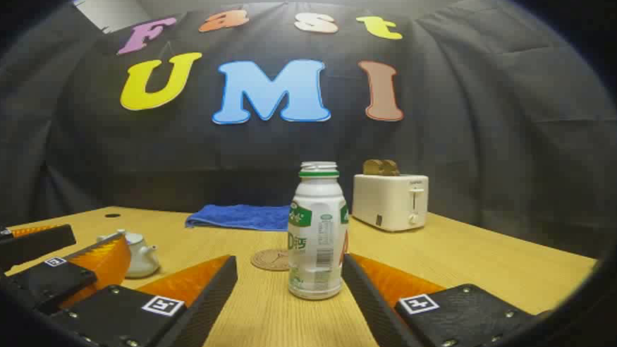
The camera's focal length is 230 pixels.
Question: Is the bottle wider than 39 mm in width? Return a boolean.
Answer: True

Question: Using the coaster at (271, 260) as the anchor, say whether the white toaster is right or left of it in the image.
Answer: Right.

Question: Tell me whether the bottle has to head closer to the camera or farther from the camera to reach the white toaster.
Answer: Farther.

Question: What 3D move in camera directions (left/right, up/down, forward/back) takes the coaster at (271, 260) to the position of the bottle at (318, 216)? In millimeters, please. Roughly is fine.
Answer: Right 49 mm / up 94 mm / back 142 mm.

Question: Answer down or up: on screen, which way is the coaster at (271, 260) from the white toaster?
Answer: Down.

